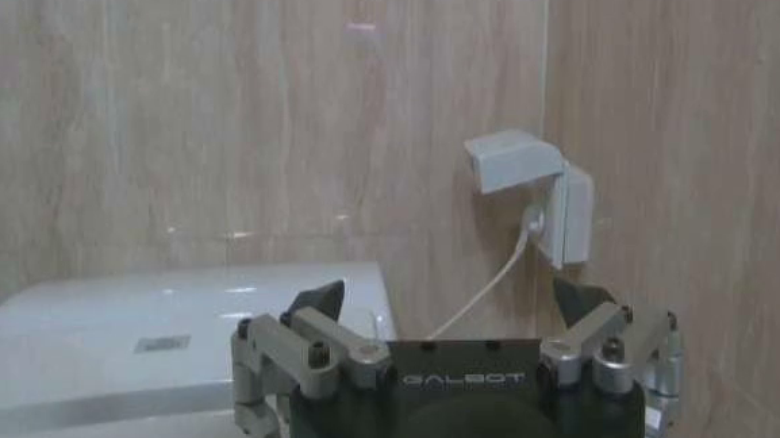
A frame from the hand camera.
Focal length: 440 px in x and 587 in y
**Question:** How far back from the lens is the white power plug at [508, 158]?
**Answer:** Close to 54.7 cm.

